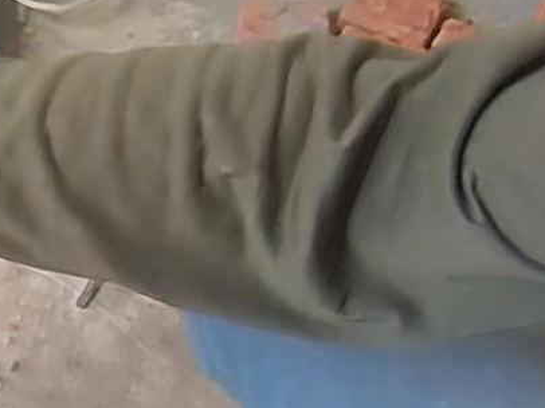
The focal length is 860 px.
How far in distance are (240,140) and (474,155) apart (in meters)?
0.081

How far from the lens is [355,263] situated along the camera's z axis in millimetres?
348

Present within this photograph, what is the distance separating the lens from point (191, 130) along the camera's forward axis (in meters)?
0.319

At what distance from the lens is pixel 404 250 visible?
335 mm

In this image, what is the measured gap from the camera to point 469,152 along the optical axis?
0.986 ft

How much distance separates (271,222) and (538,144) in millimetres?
96

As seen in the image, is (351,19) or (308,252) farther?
(351,19)

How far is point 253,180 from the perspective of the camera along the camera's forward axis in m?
0.325

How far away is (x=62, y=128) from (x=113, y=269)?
0.058m

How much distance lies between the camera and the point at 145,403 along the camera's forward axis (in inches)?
32.13

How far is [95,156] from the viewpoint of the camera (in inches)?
12.26

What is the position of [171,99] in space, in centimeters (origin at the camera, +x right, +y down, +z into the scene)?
(-3.8, -3.9, 32.0)

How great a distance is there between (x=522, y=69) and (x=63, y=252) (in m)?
0.179

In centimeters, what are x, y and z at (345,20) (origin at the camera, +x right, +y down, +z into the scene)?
(8.4, -21.3, 100.7)

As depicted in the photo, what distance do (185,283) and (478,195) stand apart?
0.372 ft

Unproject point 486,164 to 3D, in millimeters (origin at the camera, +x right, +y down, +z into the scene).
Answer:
(69, -14, 297)

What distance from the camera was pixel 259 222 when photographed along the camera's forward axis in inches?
12.95

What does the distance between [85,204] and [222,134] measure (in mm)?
57

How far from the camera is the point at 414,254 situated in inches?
13.15
